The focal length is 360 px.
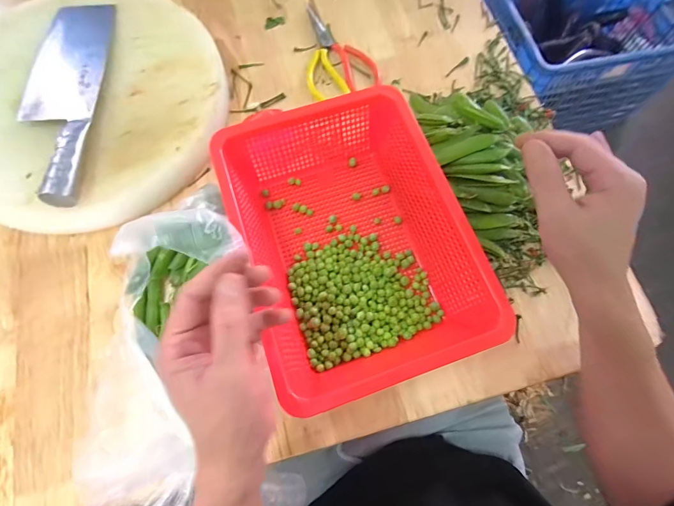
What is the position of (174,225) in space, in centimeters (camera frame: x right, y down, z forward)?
(-15.8, -2.6, 34.7)

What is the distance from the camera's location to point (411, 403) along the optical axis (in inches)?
14.81

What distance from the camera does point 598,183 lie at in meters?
0.267

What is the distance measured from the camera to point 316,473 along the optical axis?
501 mm

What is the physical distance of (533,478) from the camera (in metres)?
1.004

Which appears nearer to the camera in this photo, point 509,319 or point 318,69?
point 509,319

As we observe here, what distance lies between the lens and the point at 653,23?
131.5 centimetres

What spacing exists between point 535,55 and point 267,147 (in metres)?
1.053

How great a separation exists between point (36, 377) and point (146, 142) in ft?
0.934

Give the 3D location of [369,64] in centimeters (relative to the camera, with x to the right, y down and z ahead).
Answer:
(4.6, -27.1, 51.4)

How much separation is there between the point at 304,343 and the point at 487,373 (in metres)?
0.201

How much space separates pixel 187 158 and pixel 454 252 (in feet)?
1.094

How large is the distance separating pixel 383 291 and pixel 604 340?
19.8cm

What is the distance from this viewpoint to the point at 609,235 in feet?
0.888

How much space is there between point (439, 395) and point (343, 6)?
580 millimetres

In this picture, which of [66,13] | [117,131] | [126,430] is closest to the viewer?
[126,430]

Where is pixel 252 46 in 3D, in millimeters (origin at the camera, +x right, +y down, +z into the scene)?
(-127, -308, 534)

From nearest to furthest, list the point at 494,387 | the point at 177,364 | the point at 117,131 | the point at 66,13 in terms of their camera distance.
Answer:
the point at 177,364 → the point at 494,387 → the point at 117,131 → the point at 66,13

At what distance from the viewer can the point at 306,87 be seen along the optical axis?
1.658 feet

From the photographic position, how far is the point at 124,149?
0.424 metres

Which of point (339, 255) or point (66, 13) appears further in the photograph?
point (66, 13)

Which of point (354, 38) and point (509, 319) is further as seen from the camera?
point (354, 38)

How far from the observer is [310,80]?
19.86 inches
